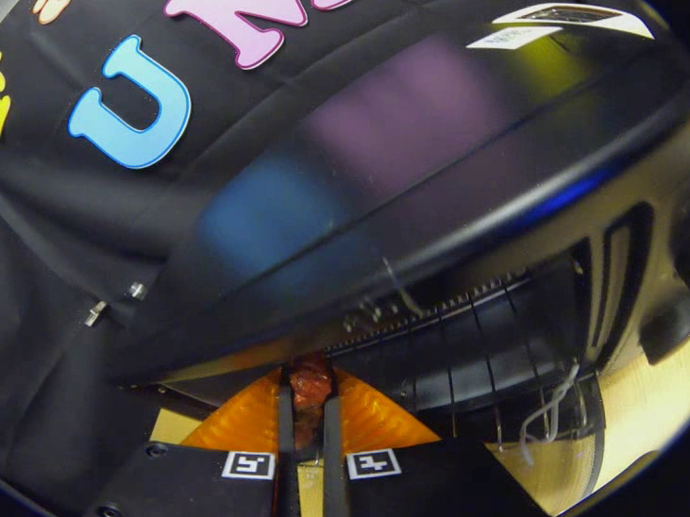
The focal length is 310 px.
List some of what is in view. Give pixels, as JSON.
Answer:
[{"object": "light wooden table", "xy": [653, 404]}, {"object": "booth wall", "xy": [2, 299]}, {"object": "wire rack", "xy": [483, 346]}, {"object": "black toaster oven", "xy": [445, 177]}]

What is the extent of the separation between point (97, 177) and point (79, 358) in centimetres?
65.2

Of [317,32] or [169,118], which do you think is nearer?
[317,32]

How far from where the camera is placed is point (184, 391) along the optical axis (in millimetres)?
180

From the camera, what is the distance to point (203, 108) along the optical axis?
20.28 inches

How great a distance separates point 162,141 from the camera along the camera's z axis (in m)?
0.55

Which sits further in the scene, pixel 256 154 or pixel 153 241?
pixel 153 241

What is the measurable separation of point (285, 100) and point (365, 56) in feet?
0.62

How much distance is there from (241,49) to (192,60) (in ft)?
0.35

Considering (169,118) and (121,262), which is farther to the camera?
(121,262)

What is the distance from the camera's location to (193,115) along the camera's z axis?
0.52 m

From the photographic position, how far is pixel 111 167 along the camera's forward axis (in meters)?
0.56

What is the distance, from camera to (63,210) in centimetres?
60.1

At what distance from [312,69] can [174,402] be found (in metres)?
0.62

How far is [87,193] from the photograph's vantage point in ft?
1.94

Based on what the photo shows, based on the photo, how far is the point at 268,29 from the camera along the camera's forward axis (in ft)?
1.37

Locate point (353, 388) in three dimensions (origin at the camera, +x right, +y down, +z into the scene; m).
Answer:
(0.005, 0.061, 0.118)

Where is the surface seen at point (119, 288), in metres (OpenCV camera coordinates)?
(-0.674, 0.113, 0.751)
